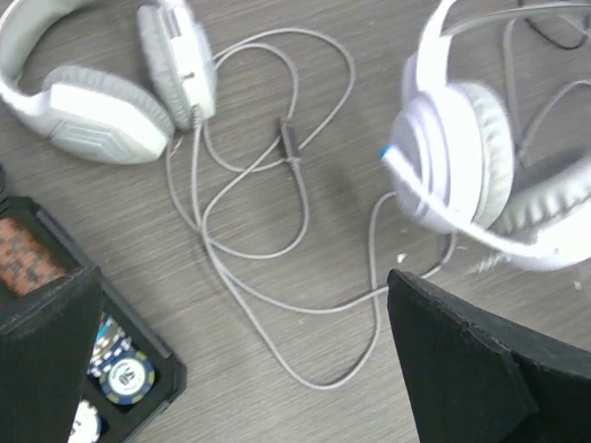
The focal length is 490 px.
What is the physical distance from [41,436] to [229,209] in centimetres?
36.1

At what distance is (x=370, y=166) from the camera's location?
19.59 inches

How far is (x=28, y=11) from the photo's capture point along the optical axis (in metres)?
0.42

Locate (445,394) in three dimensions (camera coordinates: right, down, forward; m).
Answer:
(0.033, 0.038, 0.110)

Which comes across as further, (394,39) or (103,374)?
(394,39)

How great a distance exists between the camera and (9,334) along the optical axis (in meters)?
0.09

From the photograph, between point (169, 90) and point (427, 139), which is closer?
point (427, 139)

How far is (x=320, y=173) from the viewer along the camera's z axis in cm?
48.5

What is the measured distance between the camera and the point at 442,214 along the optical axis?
12.02 inches

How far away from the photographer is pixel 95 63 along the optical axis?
1.524 feet

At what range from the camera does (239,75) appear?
1.616ft

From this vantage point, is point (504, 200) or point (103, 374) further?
point (103, 374)

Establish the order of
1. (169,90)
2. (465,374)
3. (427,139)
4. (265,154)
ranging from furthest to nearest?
1. (265,154)
2. (169,90)
3. (427,139)
4. (465,374)

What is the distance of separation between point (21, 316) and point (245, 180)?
0.38 metres

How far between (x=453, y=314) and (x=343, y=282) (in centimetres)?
35.9

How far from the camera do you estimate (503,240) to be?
1.026 ft

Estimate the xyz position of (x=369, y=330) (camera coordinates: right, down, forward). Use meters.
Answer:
(0.068, 0.100, 0.458)

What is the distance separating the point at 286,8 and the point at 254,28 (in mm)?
44

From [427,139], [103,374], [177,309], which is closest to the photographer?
[427,139]

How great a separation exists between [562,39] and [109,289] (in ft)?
1.86

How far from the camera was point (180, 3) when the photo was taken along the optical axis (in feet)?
1.35

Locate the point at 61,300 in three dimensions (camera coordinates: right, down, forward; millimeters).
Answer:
(-56, 19, 112)

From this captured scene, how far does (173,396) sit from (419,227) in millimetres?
280
